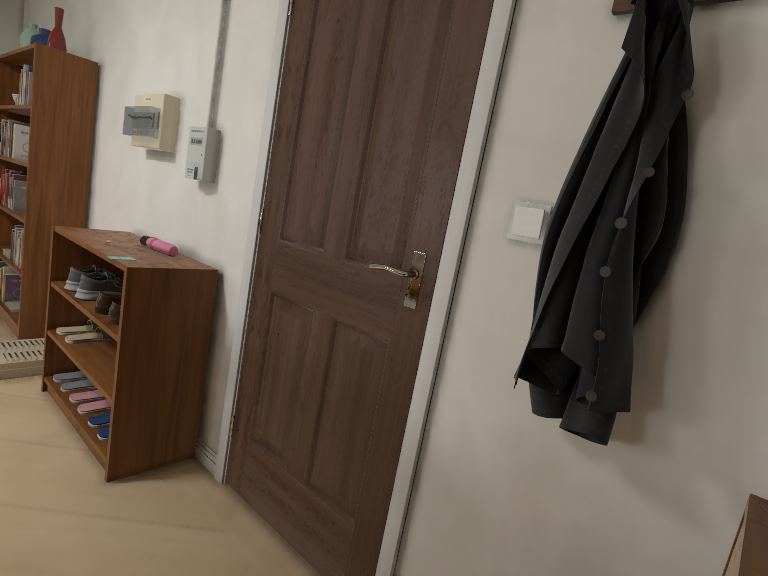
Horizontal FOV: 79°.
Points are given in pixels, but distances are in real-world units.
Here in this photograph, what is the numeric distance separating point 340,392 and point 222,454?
729 mm

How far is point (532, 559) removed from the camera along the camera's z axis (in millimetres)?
1021

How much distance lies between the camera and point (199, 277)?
1787mm

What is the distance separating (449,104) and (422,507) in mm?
1037

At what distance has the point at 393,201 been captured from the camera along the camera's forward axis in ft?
4.18

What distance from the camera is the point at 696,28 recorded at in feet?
2.69

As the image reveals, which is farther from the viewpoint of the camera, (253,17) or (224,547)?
(253,17)

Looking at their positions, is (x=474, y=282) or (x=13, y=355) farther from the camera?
(x=13, y=355)

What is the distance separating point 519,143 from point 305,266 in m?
0.78

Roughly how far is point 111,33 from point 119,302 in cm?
172.1

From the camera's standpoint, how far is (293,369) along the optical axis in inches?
61.45

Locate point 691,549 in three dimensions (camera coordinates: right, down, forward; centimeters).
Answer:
(55.1, 46.9, 82.9)

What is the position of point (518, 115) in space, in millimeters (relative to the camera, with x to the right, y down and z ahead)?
(302, -387, 1038)

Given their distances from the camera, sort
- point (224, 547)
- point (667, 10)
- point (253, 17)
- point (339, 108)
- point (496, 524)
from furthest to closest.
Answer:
point (253, 17) > point (224, 547) > point (339, 108) > point (496, 524) > point (667, 10)

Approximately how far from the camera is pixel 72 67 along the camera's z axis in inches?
102.68

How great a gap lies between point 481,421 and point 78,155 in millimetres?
2830

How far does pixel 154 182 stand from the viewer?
2251mm

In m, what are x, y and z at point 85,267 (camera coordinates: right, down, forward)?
(-1.466, -0.101, 2.271)

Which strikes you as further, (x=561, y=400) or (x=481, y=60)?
(x=481, y=60)

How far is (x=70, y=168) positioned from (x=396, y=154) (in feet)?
7.86

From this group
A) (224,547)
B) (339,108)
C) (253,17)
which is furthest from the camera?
(253,17)

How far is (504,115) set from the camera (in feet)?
3.48

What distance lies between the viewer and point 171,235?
2137mm
